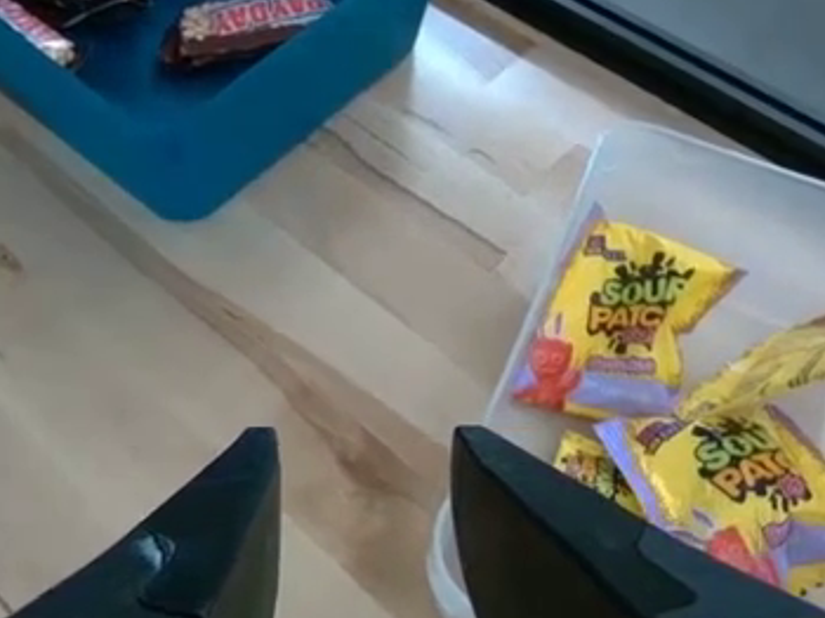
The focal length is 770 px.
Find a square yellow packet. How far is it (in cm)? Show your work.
Location: (642, 284)
Edge pixels: (585, 413), (668, 238)
Span in the image = sqrt((668 - 585)**2 + (413 - 238)**2) = 194 px
Physical span ~ 7.2 cm
Distance = focal length * physical span / span in the image = 770 * 7.2 / 194 = 28.6 cm
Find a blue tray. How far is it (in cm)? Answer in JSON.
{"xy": [182, 133], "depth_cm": 27.9}
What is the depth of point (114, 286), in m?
0.32
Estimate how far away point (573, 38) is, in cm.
38.9
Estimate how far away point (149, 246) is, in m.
0.33
